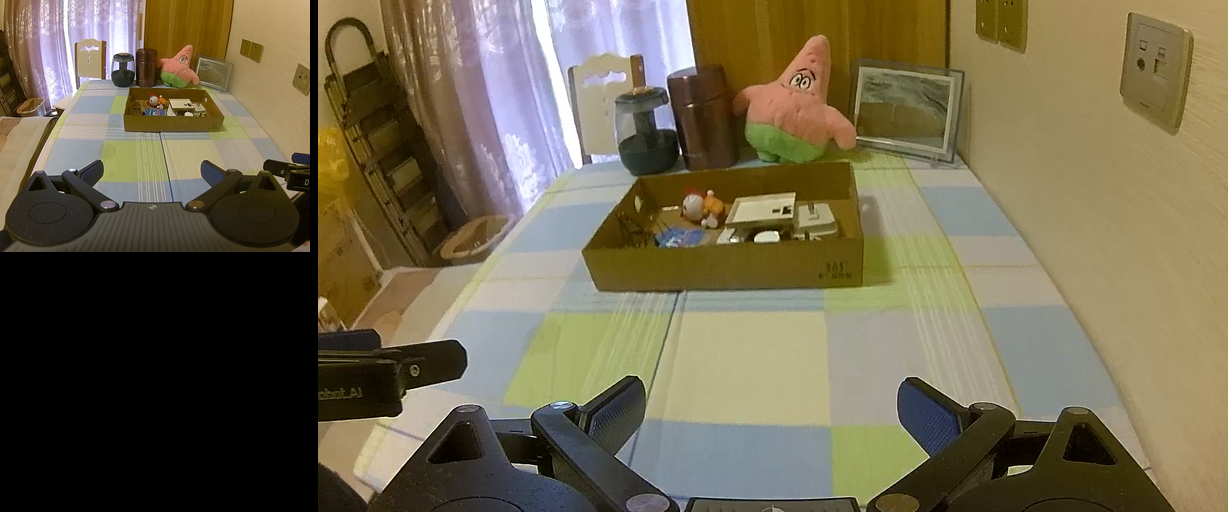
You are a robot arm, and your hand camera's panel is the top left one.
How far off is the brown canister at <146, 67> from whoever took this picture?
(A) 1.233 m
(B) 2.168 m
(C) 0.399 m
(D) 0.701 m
D
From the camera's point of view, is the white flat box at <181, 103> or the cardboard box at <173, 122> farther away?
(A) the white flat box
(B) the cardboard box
A
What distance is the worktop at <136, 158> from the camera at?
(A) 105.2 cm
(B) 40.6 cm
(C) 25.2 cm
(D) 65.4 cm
B
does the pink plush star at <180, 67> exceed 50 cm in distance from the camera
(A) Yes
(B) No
A
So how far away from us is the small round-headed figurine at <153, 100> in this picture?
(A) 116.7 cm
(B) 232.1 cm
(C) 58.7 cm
C
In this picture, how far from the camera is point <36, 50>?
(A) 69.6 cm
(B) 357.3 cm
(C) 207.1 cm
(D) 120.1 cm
D
